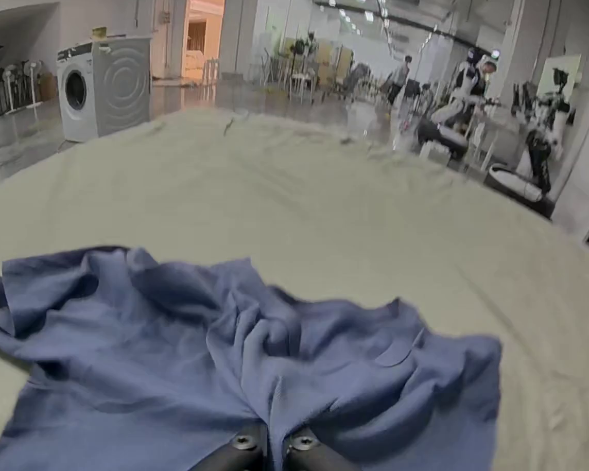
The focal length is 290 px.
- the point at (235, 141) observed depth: 66.3 cm.
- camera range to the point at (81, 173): 45.5 cm.
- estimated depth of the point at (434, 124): 348.5 cm.
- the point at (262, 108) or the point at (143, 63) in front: The point at (143, 63).
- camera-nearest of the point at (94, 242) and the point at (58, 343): The point at (58, 343).
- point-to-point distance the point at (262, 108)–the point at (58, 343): 437.8 cm.
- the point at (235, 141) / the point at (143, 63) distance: 206.5 cm.
